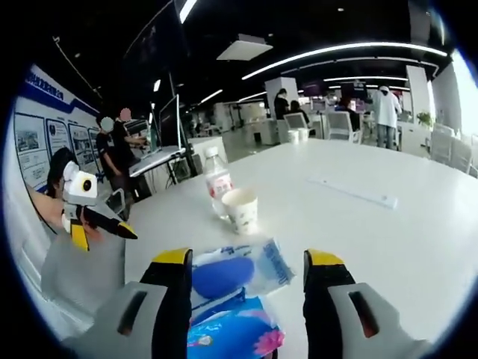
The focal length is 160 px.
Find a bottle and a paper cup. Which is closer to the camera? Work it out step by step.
Bottle: at (218, 177), depth ≈ 33.4 cm
Paper cup: at (246, 209), depth ≈ 28.2 cm
Depths: 28.2 < 33.4
Closer: paper cup
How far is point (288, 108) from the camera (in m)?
3.014
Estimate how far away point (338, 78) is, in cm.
363.8
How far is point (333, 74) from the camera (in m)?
3.687
